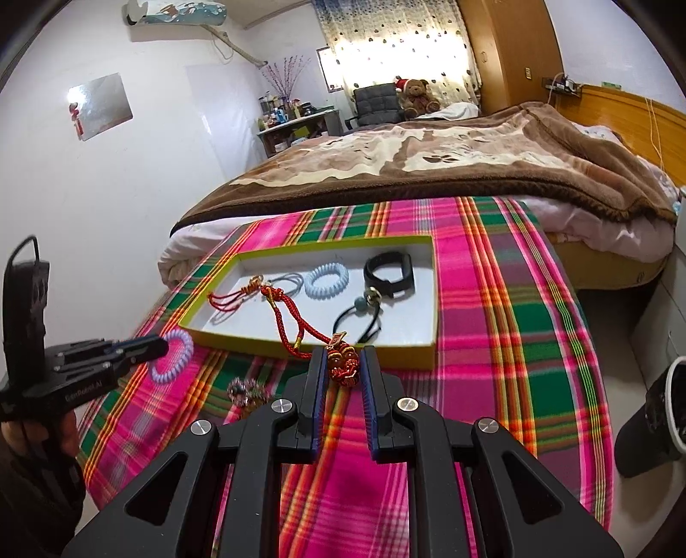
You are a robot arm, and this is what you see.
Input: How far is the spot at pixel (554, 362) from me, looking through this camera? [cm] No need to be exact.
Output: 15 cm
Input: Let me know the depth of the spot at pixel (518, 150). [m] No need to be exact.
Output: 0.78 m
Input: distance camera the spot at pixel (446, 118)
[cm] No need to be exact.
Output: 178 cm
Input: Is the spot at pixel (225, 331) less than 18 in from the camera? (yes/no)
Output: yes
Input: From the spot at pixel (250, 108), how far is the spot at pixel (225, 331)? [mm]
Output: 2620 mm
